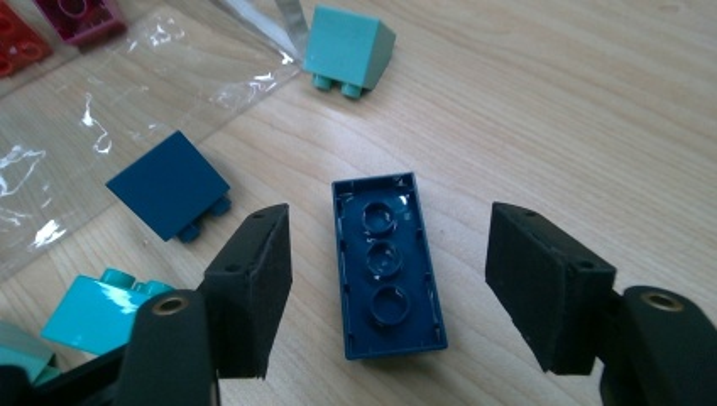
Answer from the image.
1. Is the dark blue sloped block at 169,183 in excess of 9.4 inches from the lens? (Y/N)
N
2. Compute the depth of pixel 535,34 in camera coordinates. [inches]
7.5 inches, roughly.
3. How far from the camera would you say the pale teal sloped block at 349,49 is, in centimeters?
Maybe 16.2 centimeters.
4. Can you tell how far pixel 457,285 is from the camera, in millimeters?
It's about 134 millimeters away.
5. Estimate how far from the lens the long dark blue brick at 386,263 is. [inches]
It's roughly 5.1 inches from the lens.
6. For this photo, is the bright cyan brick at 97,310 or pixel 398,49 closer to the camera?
Looks like the bright cyan brick at 97,310.
